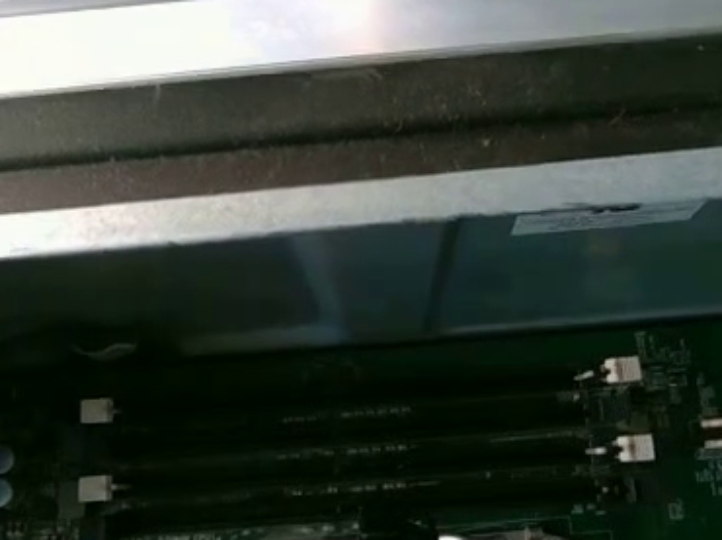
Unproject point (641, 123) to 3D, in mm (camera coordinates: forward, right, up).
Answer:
(83, 30, 16)

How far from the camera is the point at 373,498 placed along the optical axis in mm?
216

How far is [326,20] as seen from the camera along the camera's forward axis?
0.911 ft

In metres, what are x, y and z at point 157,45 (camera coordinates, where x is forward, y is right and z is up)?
(0.277, -0.074, 0.082)

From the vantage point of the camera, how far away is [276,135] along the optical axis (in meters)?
0.08

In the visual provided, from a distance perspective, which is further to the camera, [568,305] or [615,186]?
[568,305]

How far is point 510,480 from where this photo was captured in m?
0.22

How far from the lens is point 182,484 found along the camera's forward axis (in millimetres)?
220

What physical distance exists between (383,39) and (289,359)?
122 millimetres

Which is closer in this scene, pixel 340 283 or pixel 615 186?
pixel 615 186

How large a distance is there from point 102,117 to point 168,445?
0.15 metres

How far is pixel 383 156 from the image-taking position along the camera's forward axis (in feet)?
0.27

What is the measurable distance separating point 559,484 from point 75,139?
17.3cm

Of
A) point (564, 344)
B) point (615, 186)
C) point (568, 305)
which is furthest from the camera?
point (564, 344)

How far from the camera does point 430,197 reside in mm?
83

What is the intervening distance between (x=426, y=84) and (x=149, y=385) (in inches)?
6.64

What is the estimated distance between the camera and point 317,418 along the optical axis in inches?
8.78

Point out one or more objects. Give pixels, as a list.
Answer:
- case wall (315, 250)
